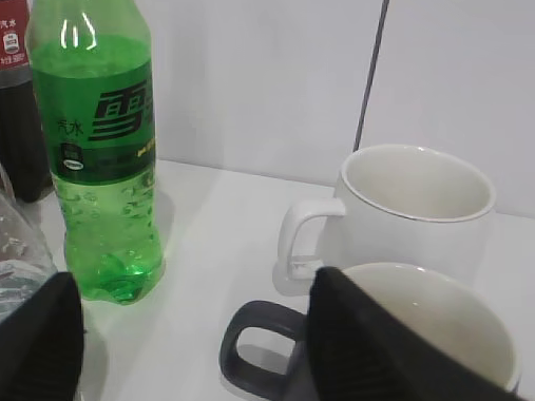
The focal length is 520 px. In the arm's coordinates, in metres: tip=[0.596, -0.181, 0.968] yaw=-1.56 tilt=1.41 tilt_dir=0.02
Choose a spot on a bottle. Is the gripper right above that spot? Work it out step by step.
Bottle: pixel (88, 42)
Spot straight below the gripper: below the image
Offset right in the image: about -0.047 m
Offset up in the image: about 0.150 m
Image right, in the arm's axes = (cos(yaw), sin(yaw)) = (cos(-1.56), sin(-1.56)) = (0.011, -1.000)
Image up, in the arm's axes = (-sin(yaw), cos(yaw)) = (1.000, 0.011)
Move = offset right * image right + offset up * image up = -0.047 * (0.011, -1.000) + 0.150 * (1.000, 0.011) = (0.149, 0.049) m
Goal = tip + move = (0.596, -0.181) + (0.149, 0.049) = (0.745, -0.132) m
Distance to move = sqrt(0.149^2 + 0.049^2) = 0.157 m
Lined up (within 0.02 m)? 0.157 >= 0.02, so no
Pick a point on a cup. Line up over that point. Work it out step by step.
Cup: pixel (408, 204)
Spot straight below the gripper: below the image
Offset right in the image: about 0.133 m
Offset up in the image: about 0.181 m
Image right, in the arm's axes = (cos(yaw), sin(yaw)) = (cos(-1.56), sin(-1.56)) = (0.011, -1.000)
Image up, in the arm's axes = (-sin(yaw), cos(yaw)) = (1.000, 0.011)
Move = offset right * image right + offset up * image up = 0.133 * (0.011, -1.000) + 0.181 * (1.000, 0.011) = (0.182, -0.131) m
Goal = tip + move = (0.596, -0.181) + (0.182, -0.131) = (0.778, -0.312) m
Distance to move = sqrt(0.182^2 + (-0.131)^2) = 0.224 m
Lined up before the move (within 0.02 m)? 0.224 >= 0.02, so no
